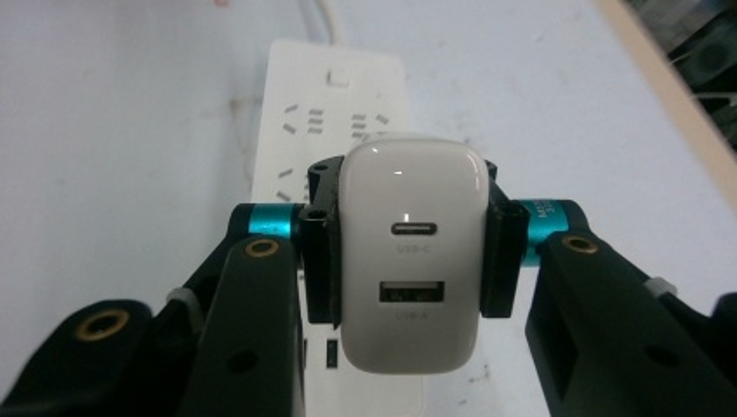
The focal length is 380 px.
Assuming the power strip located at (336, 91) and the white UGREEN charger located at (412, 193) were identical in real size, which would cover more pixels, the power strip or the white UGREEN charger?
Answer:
the white UGREEN charger
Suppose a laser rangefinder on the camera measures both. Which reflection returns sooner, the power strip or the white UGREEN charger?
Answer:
the white UGREEN charger
